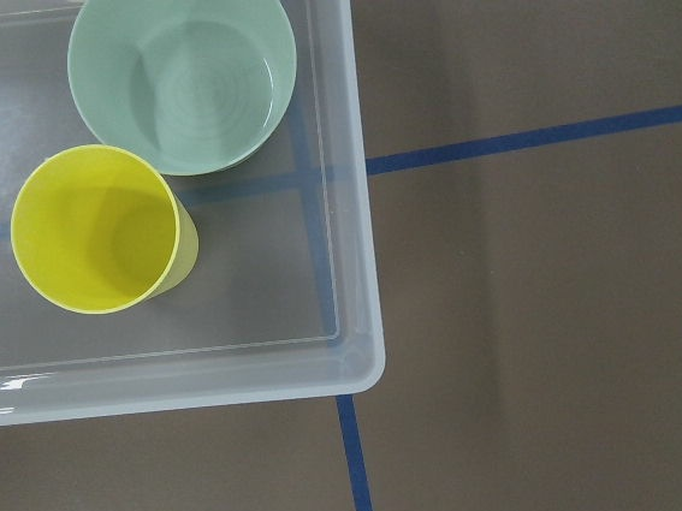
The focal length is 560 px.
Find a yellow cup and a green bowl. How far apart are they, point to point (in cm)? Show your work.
Yellow cup: at (104, 237), depth ≈ 32.1 cm
Green bowl: at (181, 83), depth ≈ 33.4 cm
Offset across the image ≈ 10.2 cm
Depth offset = 33.4 - 32.1 = 1.3 cm
Straight-line distance = sqrt(offset across the image^2 + depth offset^2) = sqrt(10.2^2 + 1.3^2) = 10.3 cm
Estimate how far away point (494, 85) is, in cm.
33.7
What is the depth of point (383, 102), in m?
0.336
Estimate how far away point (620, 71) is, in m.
0.337
